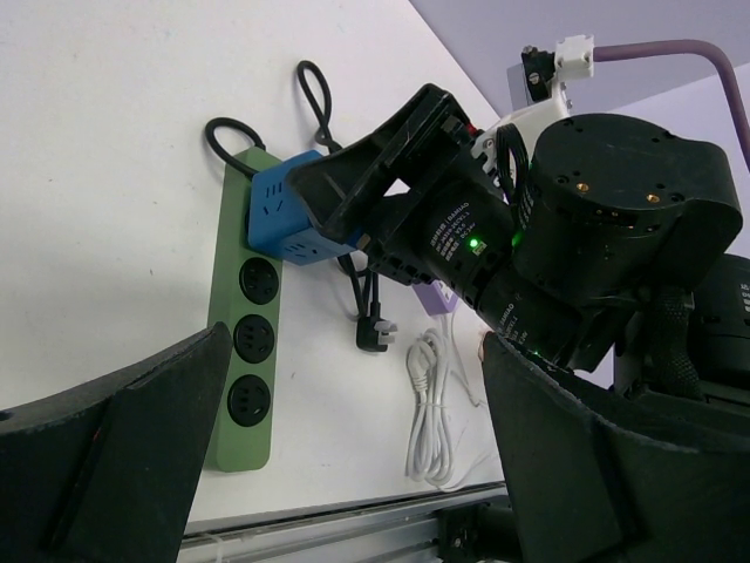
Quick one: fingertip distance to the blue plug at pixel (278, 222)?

20.4 cm from the fingertips.

